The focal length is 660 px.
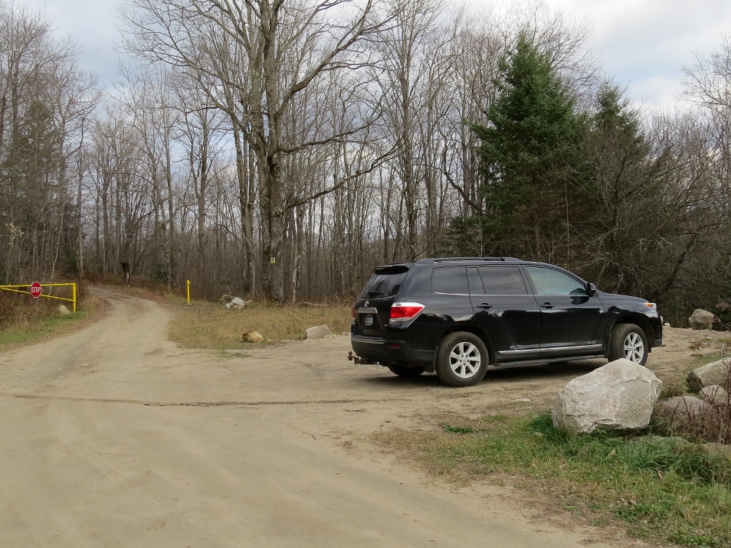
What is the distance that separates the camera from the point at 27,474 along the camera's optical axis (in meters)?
5.43

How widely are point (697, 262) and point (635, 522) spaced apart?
21.7 metres

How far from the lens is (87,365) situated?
12909 millimetres

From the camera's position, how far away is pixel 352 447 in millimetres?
6327

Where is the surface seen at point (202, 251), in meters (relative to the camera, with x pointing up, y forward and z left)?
(1.52, 43.73, 10.90)

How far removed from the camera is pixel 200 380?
1071 cm

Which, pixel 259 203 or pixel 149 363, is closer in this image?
pixel 149 363

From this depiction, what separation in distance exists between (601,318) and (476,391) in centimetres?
278

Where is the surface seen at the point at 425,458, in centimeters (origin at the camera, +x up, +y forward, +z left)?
(-163, 595, -53)

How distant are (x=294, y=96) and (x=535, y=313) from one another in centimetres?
2694

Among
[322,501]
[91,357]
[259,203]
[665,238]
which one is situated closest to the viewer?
[322,501]

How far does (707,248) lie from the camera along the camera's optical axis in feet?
76.4

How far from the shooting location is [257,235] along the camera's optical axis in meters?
42.3

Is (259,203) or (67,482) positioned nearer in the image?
(67,482)

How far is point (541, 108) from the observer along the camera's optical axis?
1071 inches

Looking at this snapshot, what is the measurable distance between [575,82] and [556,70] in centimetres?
355

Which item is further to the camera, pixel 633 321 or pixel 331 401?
pixel 633 321

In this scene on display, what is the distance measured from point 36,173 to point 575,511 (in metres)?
31.3

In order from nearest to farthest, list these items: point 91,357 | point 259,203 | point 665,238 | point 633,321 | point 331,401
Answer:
point 331,401, point 633,321, point 91,357, point 665,238, point 259,203

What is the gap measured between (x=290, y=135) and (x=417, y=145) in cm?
683

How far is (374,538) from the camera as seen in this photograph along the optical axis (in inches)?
162

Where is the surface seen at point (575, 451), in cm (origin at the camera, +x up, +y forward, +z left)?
(-156, 593, -183)

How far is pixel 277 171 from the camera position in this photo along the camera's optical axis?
1075 inches
